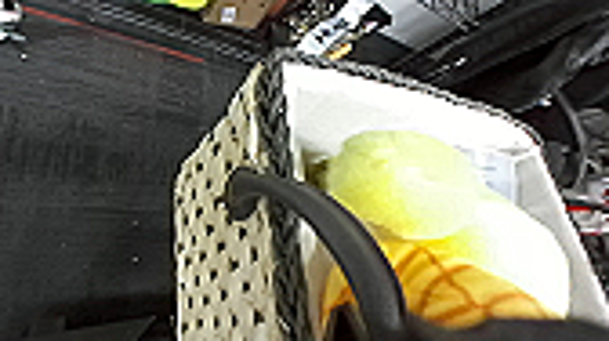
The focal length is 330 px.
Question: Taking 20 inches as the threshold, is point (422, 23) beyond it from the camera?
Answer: Yep.

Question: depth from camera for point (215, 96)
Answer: 100.3 centimeters from the camera.

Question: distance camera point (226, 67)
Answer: Roughly 104.7 centimeters from the viewpoint.

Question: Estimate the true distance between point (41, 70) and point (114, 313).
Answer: It's about 58.9 centimeters.

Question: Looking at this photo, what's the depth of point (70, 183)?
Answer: 74.2 centimeters or so.

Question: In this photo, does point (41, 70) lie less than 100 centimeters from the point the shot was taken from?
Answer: Yep.

